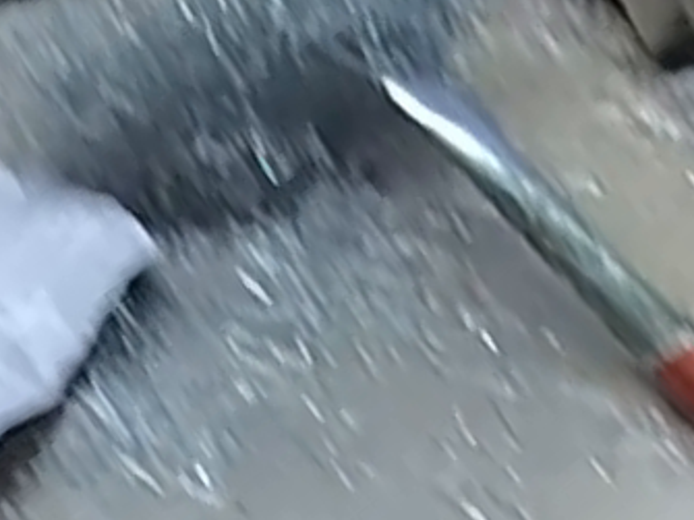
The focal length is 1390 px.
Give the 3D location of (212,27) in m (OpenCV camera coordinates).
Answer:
(-0.063, -0.109, 0.650)

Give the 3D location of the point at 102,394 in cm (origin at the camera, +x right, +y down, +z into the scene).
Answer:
(-10.5, 5.8, 59.2)

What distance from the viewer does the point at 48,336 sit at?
596 mm

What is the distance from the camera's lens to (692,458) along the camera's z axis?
558 millimetres

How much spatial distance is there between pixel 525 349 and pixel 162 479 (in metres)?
0.17

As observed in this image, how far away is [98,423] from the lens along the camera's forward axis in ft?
1.91

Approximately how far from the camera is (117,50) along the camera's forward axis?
2.122ft

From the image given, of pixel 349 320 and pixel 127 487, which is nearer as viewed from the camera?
pixel 127 487

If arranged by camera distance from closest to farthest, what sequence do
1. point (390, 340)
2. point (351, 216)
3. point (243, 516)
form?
point (243, 516), point (390, 340), point (351, 216)

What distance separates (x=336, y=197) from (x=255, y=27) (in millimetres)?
93

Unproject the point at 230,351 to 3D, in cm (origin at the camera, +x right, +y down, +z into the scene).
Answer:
(-5.2, 4.1, 61.7)

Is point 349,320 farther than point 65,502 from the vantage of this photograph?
Yes

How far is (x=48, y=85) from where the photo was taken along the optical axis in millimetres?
648

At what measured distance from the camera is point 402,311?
630 millimetres

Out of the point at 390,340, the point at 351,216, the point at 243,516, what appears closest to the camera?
the point at 243,516

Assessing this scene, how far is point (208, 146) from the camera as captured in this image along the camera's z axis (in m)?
0.66

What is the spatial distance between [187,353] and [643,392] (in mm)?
196

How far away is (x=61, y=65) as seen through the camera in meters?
0.65

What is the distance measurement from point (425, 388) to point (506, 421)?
0.04 meters

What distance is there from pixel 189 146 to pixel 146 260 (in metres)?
0.07

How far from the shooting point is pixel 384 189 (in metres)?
0.68

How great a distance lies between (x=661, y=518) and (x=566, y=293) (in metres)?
0.12

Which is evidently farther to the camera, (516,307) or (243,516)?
(516,307)
